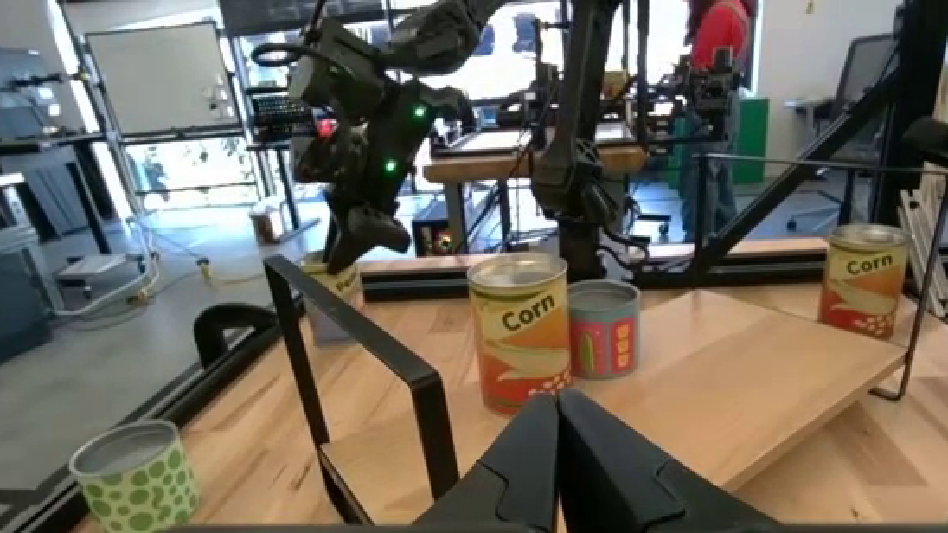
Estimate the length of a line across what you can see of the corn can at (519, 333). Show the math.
Real size ≈ 6.3 cm
Edges: (474, 336), (567, 330)
Size in the image = √((567 − 474)² + (336 − 330)²) = 93 px
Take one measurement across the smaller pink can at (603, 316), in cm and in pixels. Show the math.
Real size ≈ 8.1 cm
Edges: (603, 279), (603, 378)
Size in the image = 378 − 279 = 99 px
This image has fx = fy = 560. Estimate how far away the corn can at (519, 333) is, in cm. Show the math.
Distance = focal length × real size / size in the image = 560 × 6.3 / 93 = 37.9 cm
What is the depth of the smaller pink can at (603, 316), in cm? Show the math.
Distance = focal length × real size / size in the image = 560 × 8.1 / 99 = 45.8 cm
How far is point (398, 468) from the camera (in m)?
0.349
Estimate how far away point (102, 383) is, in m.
2.401
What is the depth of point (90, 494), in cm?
35.6
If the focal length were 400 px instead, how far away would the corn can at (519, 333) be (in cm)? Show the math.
Distance = focal length × real size / size in the image = 400 × 6.3 / 93 = 27.1 cm
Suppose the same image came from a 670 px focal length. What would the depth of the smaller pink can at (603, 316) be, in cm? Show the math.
Distance = focal length × real size / size in the image = 670 × 8.1 / 99 = 54.8 cm
